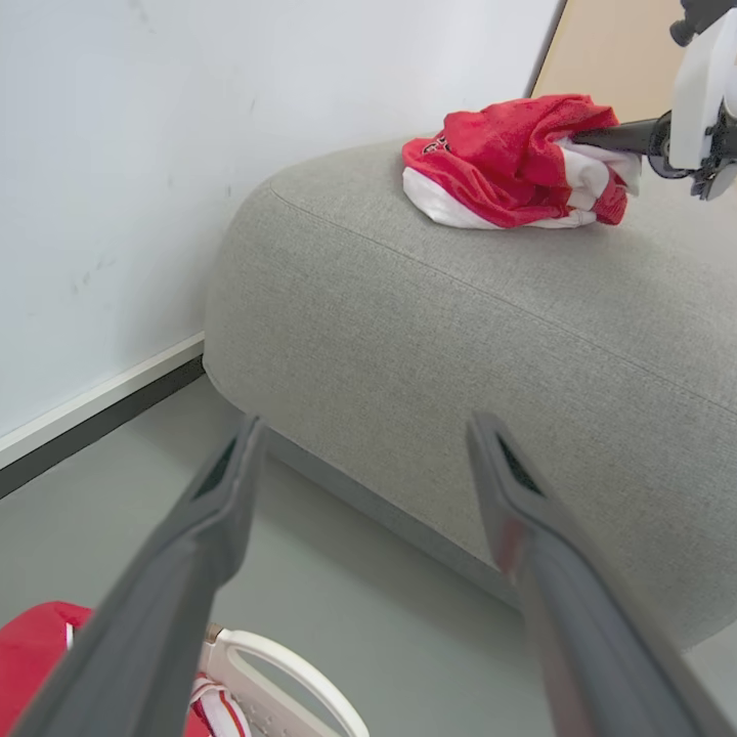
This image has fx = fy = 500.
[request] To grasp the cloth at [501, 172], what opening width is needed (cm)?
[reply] For the cloth at [501, 172], the width is 9.8 cm.
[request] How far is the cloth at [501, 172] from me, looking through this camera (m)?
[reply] The distance between the lens and the cloth at [501, 172] is 0.397 m.
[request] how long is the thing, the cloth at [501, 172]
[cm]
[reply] Measured end to end, the cloth at [501, 172] is approximately 18.8 cm.
